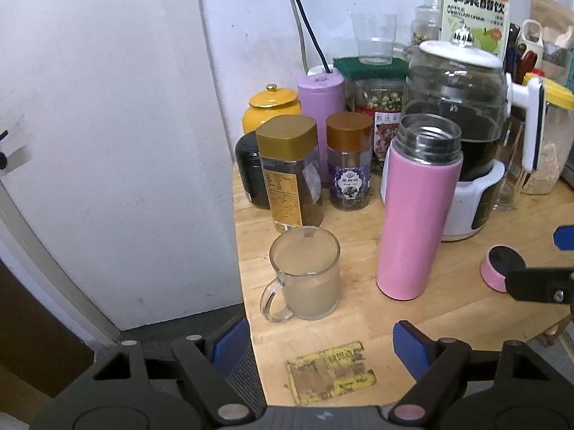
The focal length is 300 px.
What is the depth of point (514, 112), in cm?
33.3
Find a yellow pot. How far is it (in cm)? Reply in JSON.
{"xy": [272, 108], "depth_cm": 45.4}
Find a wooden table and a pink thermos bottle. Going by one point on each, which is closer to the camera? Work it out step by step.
Wooden table: pixel (524, 224), depth ≈ 42.2 cm
Pink thermos bottle: pixel (415, 215), depth ≈ 24.9 cm
Compare the depths: 24.9 < 42.2
Closer to the camera: pink thermos bottle
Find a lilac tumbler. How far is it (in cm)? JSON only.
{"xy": [322, 103], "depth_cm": 37.9}
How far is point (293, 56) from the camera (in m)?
0.47
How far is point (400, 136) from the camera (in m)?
0.22
